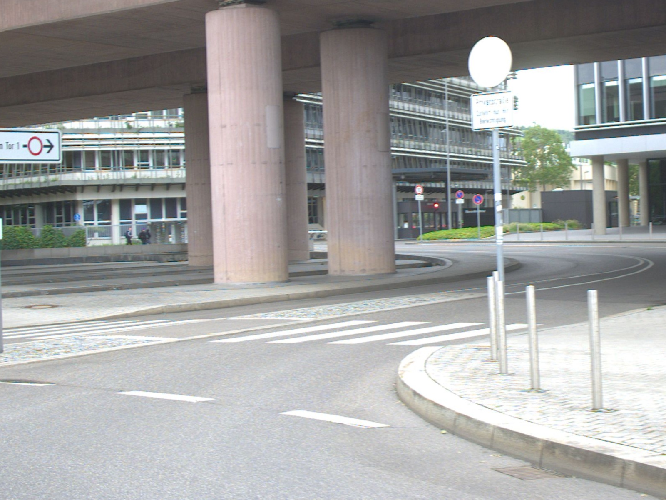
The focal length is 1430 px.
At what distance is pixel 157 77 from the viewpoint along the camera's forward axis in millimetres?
61842

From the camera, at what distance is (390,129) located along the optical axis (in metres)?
41.6

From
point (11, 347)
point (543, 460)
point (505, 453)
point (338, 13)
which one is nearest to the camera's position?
point (543, 460)

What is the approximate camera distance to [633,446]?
9350mm

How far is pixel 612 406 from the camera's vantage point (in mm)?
11133

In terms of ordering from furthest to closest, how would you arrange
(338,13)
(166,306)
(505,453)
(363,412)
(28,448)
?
(338,13), (166,306), (363,412), (28,448), (505,453)

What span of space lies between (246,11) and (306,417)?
26.1 metres

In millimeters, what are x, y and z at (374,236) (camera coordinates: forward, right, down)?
(41504, 1188, -390)

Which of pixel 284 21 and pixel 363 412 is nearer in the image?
pixel 363 412

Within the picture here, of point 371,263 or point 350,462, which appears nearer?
point 350,462

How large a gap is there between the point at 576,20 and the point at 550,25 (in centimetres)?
108

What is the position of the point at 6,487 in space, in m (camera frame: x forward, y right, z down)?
(9.32, -2.13, 1.53)

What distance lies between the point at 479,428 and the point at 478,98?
756 cm

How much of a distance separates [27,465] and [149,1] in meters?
30.9

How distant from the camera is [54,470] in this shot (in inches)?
395

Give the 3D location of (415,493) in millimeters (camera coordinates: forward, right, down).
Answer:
(8747, 505, 1484)

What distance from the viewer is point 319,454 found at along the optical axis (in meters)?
10.5

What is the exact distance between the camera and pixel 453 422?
11.4 meters

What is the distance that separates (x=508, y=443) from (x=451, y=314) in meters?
15.9

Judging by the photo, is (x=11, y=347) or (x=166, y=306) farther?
(x=166, y=306)

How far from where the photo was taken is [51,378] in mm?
17716

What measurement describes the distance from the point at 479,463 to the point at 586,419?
3.85 feet

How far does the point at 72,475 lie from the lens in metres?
9.76
